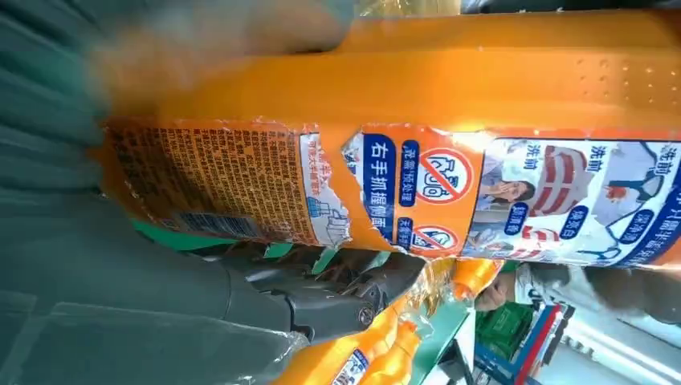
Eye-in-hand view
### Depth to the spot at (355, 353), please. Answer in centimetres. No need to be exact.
35 cm

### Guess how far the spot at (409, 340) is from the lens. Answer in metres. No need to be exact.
0.46 m

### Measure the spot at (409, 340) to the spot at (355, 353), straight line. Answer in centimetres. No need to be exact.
14 cm

